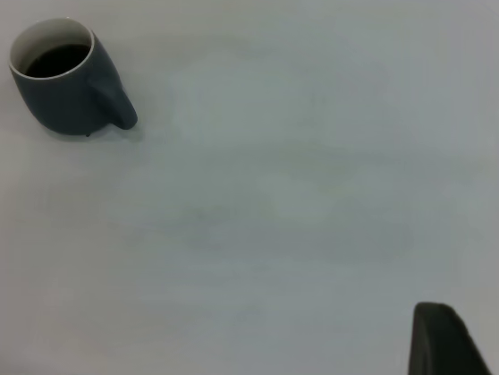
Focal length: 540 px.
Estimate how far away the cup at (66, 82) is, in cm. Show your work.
True size ≈ 9.0 cm
Edges: (25, 102), (112, 62)
Size in the image = sqrt((112 - 25)^2 + (102 - 62)^2) = 96 px
Depth = focal length * true size / size in the image = 540 * 9.0 / 96 = 50.6 cm
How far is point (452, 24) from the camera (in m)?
0.642
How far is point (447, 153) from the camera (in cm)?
55.9
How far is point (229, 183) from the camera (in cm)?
54.0
